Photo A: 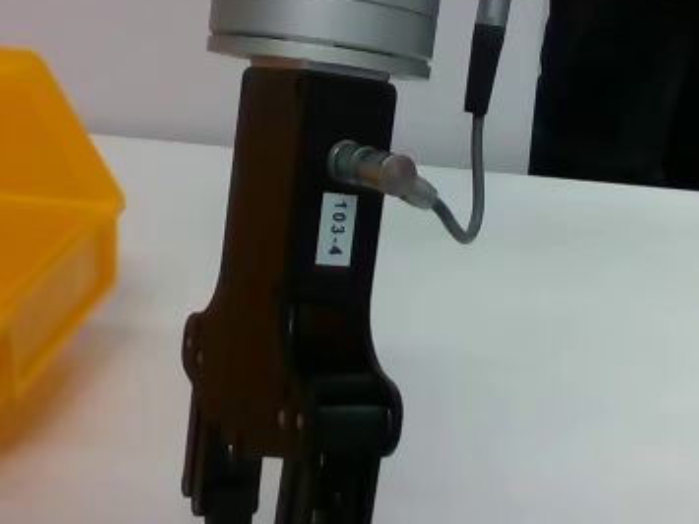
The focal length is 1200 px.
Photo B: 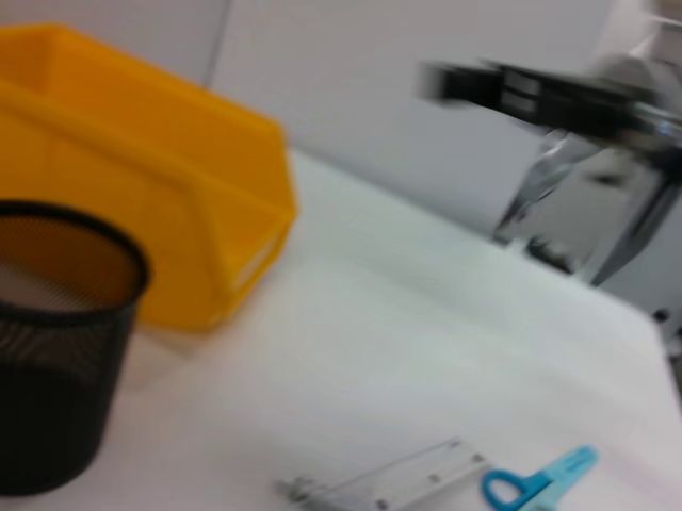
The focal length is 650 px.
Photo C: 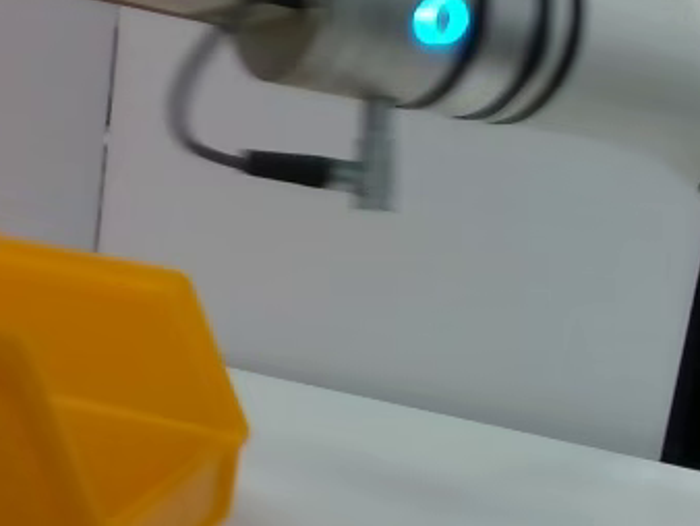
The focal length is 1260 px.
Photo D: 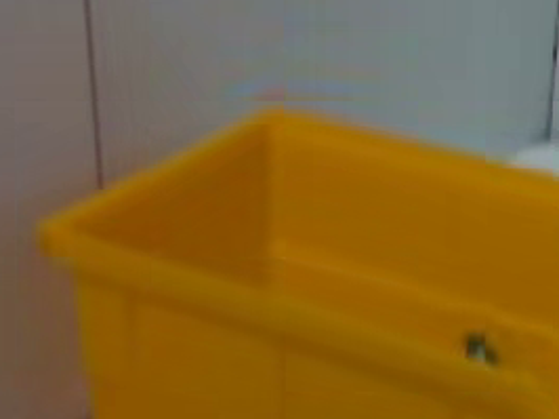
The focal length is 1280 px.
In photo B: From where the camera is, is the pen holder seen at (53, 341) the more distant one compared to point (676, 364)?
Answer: no
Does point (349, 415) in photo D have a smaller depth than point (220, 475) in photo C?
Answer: yes
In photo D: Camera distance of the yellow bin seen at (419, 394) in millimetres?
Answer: 373 millimeters
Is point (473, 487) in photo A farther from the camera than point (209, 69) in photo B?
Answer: no
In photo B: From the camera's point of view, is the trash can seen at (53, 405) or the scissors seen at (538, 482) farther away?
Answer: the scissors
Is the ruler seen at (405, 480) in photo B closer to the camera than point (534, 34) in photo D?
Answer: yes
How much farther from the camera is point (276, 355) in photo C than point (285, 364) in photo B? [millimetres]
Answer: 432 millimeters
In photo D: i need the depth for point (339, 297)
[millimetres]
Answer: 532 millimeters
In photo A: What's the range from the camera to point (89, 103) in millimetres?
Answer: 851 millimeters
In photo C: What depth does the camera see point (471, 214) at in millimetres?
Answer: 813 millimeters
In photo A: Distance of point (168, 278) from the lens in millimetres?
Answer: 592 millimeters
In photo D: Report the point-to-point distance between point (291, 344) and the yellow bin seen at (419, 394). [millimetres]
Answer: 45 millimeters
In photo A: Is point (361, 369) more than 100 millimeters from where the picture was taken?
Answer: yes
